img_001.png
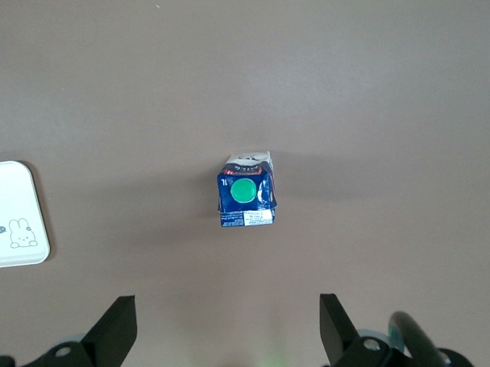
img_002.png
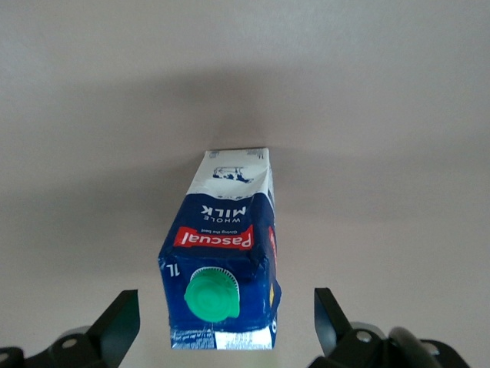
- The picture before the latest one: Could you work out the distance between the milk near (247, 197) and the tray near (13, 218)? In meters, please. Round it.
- Taking depth into account, the milk near (247, 197) and the tray near (13, 218) are 0.54 m apart.
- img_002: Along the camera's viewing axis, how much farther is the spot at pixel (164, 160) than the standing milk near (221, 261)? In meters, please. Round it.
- The range offset of the spot at pixel (164, 160) beyond the standing milk near (221, 261) is 0.18 m.
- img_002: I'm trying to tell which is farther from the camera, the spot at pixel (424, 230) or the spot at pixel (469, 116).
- For the spot at pixel (424, 230) versus the spot at pixel (469, 116), the deeper object is the spot at pixel (424, 230).
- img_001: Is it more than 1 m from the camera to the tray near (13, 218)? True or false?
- false
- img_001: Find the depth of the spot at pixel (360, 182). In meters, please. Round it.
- The spot at pixel (360, 182) appears at a camera distance of 0.60 m.
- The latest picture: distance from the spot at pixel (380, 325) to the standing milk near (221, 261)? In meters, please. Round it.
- The direct distance between the spot at pixel (380, 325) and the standing milk near (221, 261) works out to 0.40 m.
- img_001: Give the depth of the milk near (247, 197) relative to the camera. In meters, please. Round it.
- The camera sees the milk near (247, 197) at a depth of 0.41 m.
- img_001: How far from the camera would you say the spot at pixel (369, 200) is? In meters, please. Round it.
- From where the picture was taken, the spot at pixel (369, 200) is about 0.61 m away.
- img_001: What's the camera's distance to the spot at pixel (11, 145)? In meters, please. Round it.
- The spot at pixel (11, 145) is at a depth of 0.62 m.
